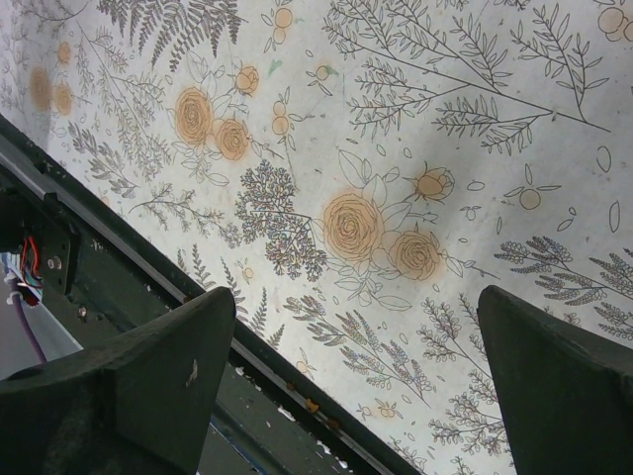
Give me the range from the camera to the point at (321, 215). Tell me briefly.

The distance from the camera to the point at (321, 215) is 26 centimetres.

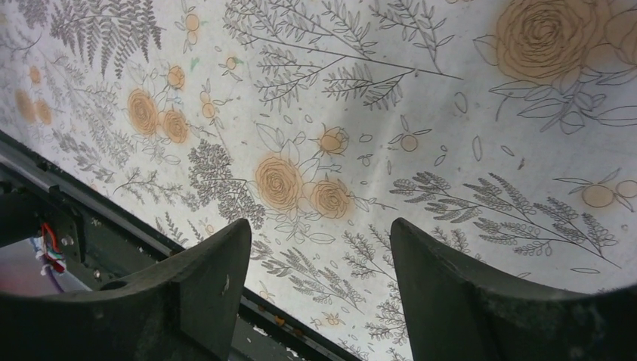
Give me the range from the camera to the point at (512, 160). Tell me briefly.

The distance from the camera to the point at (512, 160) is 16 centimetres.

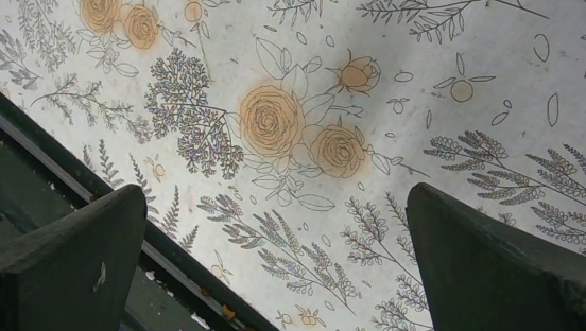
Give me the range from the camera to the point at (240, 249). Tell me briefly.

The distance from the camera to the point at (240, 249) is 27 centimetres.

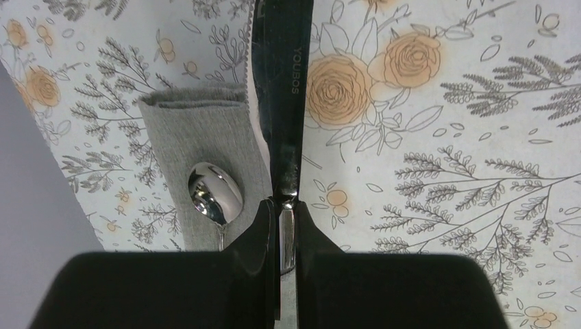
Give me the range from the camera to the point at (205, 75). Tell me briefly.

The distance from the camera to the point at (205, 75) is 18 centimetres.

